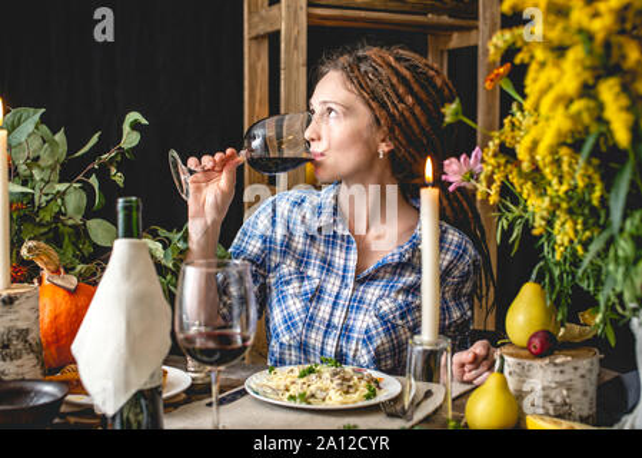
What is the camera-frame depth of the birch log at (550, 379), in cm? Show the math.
Edge pixels: (503, 370), (600, 370)
Real span across the view ≈ 13.3 cm
Apparent span = 600 - 503 = 97 px
Focal length ≈ 670 px
Distance = focal length × real span / apparent span = 670 × 13.3 / 97 = 91.9 cm
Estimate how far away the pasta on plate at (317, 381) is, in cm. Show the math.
Edge pixels: (256, 385), (380, 382)
Real span across the view ≈ 19.2 cm
Apparent span = √((380 - 256)² + (385 - 382)²) = 124 px
Distance = focal length × real span / apparent span = 670 × 19.2 / 124 = 103.7 cm
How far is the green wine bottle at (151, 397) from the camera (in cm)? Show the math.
Edge pixels: (139, 198), (132, 429)
Real span across the view ≈ 28.2 cm
Apparent span = √((139 - 132)² + (429 - 198)²) = 231 px
Distance = focal length × real span / apparent span = 670 × 28.2 / 231 = 81.8 cm
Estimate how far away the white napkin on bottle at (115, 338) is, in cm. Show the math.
Edge pixels: (153, 261), (93, 404)
Real span across the view ≈ 18.8 cm
Apparent span = √((153 - 93)² + (404 - 261)²) = 155 px
Distance = focal length × real span / apparent span = 670 × 18.8 / 155 = 81.3 cm
